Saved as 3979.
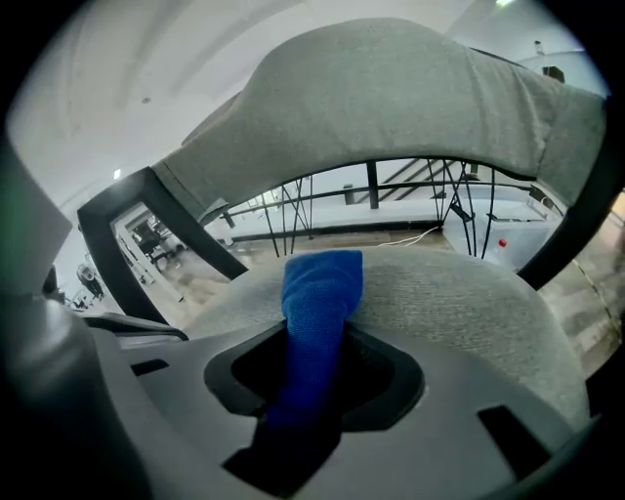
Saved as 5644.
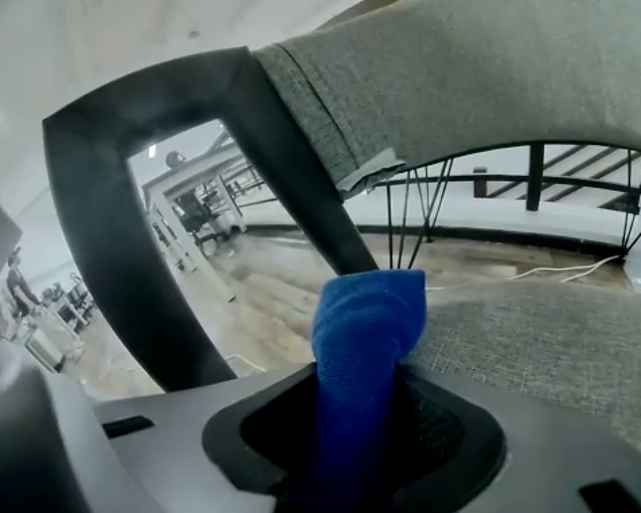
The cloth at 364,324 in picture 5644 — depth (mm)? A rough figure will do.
The cloth at 364,324 in picture 5644 sits about 97 mm away.
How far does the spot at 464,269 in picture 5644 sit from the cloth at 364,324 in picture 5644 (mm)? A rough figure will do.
Looks like 765 mm.
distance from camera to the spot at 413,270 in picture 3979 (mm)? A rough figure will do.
132 mm, roughly.
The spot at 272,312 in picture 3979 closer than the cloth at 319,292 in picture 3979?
no
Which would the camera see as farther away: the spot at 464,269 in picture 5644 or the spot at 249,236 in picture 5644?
The spot at 249,236 in picture 5644 is farther.
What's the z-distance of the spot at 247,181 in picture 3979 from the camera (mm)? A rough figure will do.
The spot at 247,181 in picture 3979 sits about 205 mm away.
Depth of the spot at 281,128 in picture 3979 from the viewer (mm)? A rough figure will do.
184 mm.
